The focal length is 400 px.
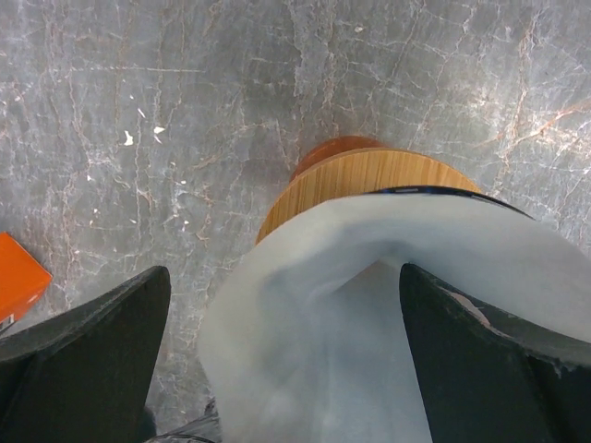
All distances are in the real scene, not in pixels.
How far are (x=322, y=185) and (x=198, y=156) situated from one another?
0.170 meters

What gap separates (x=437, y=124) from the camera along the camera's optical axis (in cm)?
27.8

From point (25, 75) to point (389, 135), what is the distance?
0.897ft

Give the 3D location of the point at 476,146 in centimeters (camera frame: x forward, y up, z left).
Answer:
(27.9, 5.2, -12.6)

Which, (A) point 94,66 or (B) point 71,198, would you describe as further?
(B) point 71,198

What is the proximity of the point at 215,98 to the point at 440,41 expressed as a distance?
158mm

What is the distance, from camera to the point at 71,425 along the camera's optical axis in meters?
0.080

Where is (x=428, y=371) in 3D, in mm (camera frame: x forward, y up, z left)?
(119, -45, -40)

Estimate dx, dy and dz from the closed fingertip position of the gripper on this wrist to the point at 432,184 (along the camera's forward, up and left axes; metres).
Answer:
(-0.001, 0.033, -0.055)

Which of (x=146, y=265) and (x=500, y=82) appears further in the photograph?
(x=146, y=265)

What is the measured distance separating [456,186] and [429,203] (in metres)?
0.032

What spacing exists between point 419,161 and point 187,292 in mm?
236

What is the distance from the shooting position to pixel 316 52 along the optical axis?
0.897 ft

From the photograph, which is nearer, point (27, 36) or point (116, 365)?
point (116, 365)

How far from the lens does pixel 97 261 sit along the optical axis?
32.5 cm

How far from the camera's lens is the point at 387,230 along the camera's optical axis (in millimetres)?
130

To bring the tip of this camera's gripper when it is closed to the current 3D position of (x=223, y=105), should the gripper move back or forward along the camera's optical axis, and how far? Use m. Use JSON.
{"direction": "forward", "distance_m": 0.138}

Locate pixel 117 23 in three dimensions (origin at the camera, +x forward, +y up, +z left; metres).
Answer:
(0.280, 0.141, 0.126)

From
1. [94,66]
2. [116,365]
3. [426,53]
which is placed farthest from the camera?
[94,66]

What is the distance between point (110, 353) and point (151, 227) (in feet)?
0.750

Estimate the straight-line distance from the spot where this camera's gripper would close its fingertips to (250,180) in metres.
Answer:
0.160

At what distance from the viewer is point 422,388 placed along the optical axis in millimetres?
124

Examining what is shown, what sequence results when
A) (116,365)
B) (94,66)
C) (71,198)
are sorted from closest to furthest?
(116,365) → (94,66) → (71,198)

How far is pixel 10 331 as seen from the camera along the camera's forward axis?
0.348m

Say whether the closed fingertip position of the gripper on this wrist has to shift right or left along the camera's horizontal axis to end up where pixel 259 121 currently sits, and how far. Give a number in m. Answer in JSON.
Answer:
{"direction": "left", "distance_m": 0.022}

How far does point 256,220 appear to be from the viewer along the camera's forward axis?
30.5 cm

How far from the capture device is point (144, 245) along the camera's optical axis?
1.045ft
